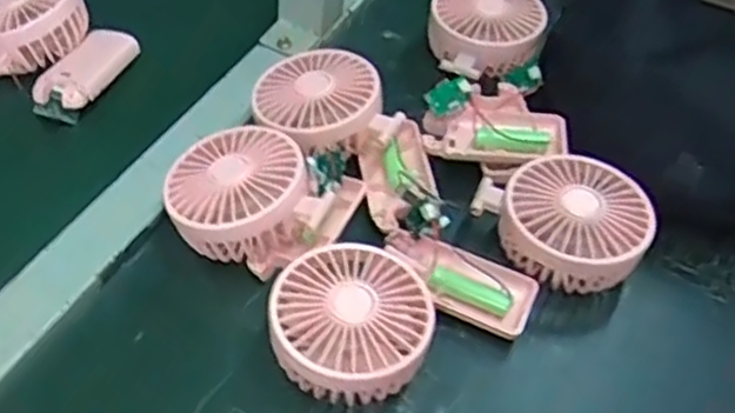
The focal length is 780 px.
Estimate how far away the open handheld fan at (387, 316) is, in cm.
44.0
